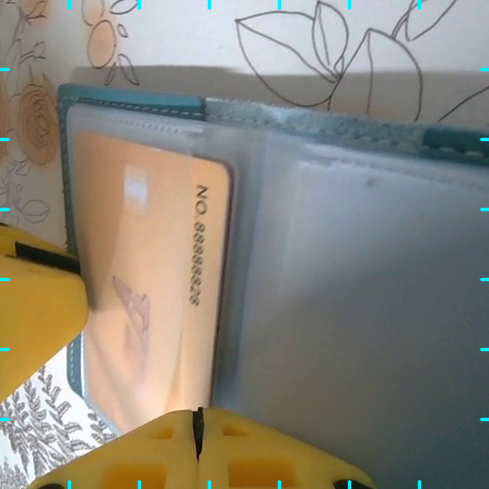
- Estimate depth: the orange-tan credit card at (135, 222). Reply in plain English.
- The camera is separated from the orange-tan credit card at (135, 222) by 0.098 m.
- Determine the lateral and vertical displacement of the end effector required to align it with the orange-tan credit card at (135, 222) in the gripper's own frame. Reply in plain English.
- Getting the TCP in line with the orange-tan credit card at (135, 222) takes 0.014 m to the left and 0.039 m up.
